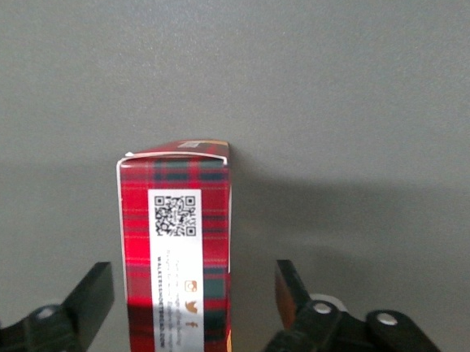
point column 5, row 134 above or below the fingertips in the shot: above
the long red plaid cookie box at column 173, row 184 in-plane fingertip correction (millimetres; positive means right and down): [-2, -54]
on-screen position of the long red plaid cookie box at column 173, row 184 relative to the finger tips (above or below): above
